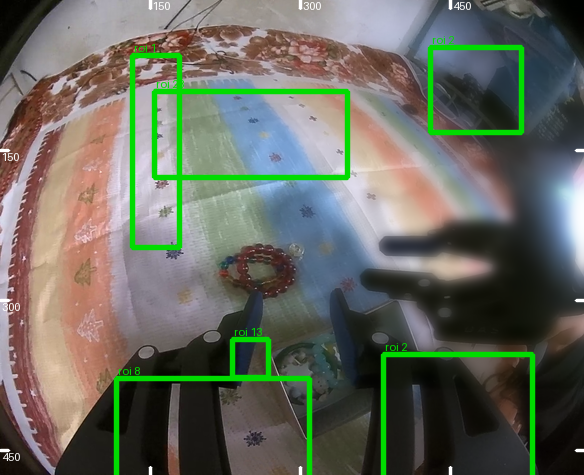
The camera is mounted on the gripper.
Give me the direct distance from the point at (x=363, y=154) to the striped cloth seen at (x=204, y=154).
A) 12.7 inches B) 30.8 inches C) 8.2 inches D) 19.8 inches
A) 12.7 inches
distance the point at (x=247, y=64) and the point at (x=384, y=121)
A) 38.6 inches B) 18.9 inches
B) 18.9 inches
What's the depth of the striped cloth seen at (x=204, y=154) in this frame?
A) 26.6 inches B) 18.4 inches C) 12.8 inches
C) 12.8 inches
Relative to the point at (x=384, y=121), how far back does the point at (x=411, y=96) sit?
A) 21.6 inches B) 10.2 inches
B) 10.2 inches
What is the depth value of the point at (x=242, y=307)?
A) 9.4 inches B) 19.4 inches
A) 9.4 inches
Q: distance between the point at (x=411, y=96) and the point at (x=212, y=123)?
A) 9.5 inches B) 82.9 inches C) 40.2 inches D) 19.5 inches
C) 40.2 inches
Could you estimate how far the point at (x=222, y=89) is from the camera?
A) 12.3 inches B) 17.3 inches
B) 17.3 inches
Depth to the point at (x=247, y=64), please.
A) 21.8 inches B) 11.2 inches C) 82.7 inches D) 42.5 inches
A) 21.8 inches
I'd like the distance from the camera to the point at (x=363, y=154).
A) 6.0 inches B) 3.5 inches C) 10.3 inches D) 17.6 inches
D) 17.6 inches
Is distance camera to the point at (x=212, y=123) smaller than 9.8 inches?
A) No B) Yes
A) No
